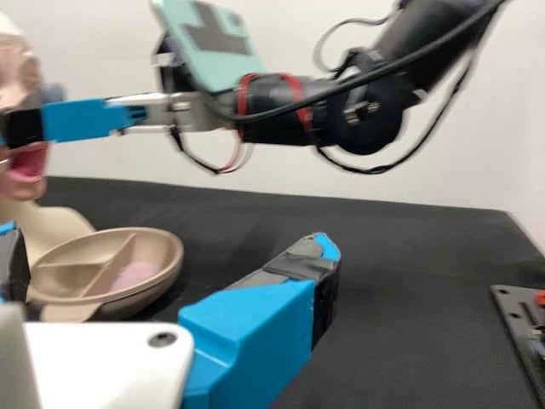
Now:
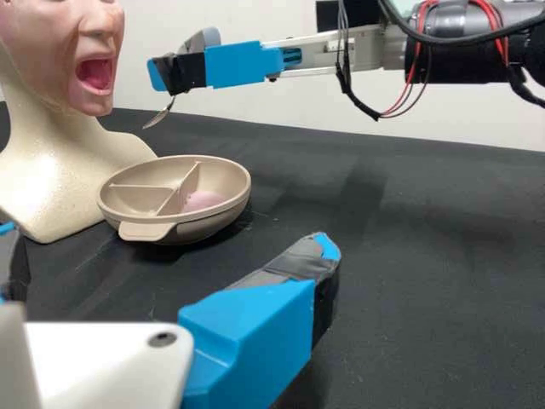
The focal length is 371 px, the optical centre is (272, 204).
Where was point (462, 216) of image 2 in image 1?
[375, 275]
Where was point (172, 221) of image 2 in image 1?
[98, 302]
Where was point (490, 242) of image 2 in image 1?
[396, 298]
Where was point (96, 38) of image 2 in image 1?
hidden
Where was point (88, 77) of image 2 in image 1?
[17, 167]
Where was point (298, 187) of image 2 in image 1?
[231, 252]
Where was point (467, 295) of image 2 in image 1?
[373, 352]
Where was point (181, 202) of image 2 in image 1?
[112, 278]
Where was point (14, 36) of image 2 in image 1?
out of view
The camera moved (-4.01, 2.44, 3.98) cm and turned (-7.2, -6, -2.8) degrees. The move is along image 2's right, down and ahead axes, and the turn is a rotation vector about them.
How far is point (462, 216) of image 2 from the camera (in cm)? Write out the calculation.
Match in image 1: (375, 275)
Lens distortion: small
Without the rotation = (375, 275) rotated by (7.2, 6, 2.8) degrees = (414, 235)
Disparity in x = 414 - 462 = -48 px
Pixels from centre = 414 - 272 = 142 px
Depth = (focal length * move right - pixels from centre * move ahead) / disparity = (371 * (-4.01) - 142 * 3.98) / (-48) = (-1487.71 - 565.16) / (-48) = -2052.87 / (-48) = 42.8 cm
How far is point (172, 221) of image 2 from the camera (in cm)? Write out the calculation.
Match in image 1: (98, 302)
Lens distortion: small
Without the rotation = (98, 302) rotated by (7.2, 6, 2.8) degrees = (144, 243)
Disparity in x = 144 - 172 = -28 px
Pixels from centre = 144 - 272 = -128 px
Depth = (focal length * move right - pixels from centre * move ahead) / disparity = (371 * (-4.01) - (-128) * 3.98) / (-28) = (-1487.71 - (-509.44)) / (-28) = -978.27 / (-28) = 34.9 cm
